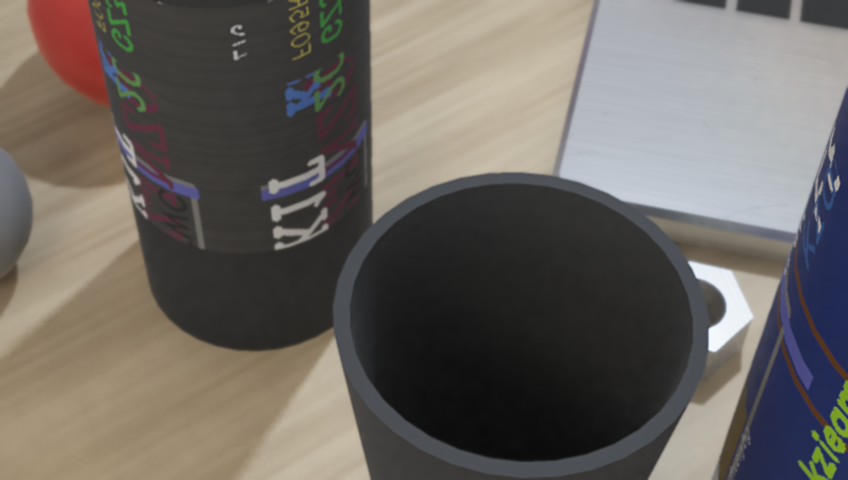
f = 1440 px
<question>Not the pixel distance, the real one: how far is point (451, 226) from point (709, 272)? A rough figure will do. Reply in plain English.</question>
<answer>Straight-line distance, point (451, 226) to point (709, 272): 11 cm.</answer>
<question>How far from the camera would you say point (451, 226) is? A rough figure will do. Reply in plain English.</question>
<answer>The camera is separated from point (451, 226) by 28 cm.</answer>
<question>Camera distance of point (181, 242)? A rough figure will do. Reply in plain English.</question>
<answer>In this image, the depth of point (181, 242) is roughly 33 cm.</answer>
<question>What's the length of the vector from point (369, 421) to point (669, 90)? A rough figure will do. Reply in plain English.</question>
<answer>Measured point to point, point (369, 421) and point (669, 90) are 19 cm apart.</answer>
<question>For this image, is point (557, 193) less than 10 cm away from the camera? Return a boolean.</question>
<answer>false</answer>
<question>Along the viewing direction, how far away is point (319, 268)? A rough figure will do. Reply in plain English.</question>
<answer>In camera coordinates, point (319, 268) has a depth of 35 cm.</answer>
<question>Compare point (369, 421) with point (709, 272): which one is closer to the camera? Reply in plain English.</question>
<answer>Weighing point (369, 421) against point (709, 272) for camera distance, the nearer is point (369, 421).</answer>
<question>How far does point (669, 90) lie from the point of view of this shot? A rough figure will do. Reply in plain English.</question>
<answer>In this image, the depth of point (669, 90) is roughly 41 cm.</answer>
